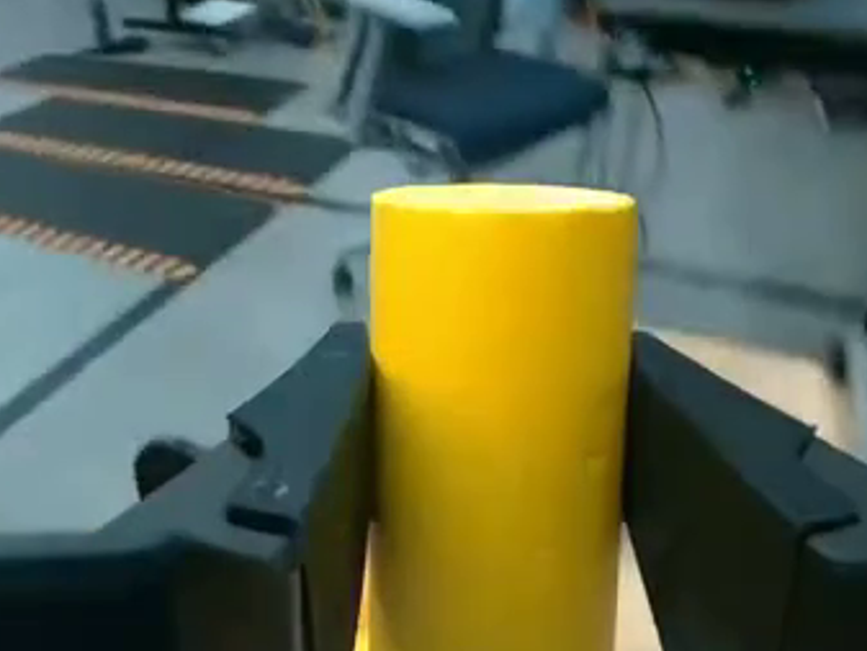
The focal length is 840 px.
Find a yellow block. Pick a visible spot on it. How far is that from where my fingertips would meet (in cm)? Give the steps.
Where the fingertips would meet: pixel (495, 378), depth: about 11.0 cm
Yellow block: pixel (500, 258), depth: about 8.1 cm
Forward = object depth - fingertip depth = 8.1 - 11.0 = -2.9 cm
Right of the fingertips: about -0.2 cm
Down from the fingertips: about -1.7 cm
Straight-line distance = sqrt(forward^2 + right^2 + down^2) = sqrt((-2.9)^2 + (-0.2)^2 + (-1.7)^2) = 3.4 cm
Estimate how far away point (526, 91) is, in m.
1.88
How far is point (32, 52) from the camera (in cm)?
389.1
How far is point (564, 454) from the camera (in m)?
0.08
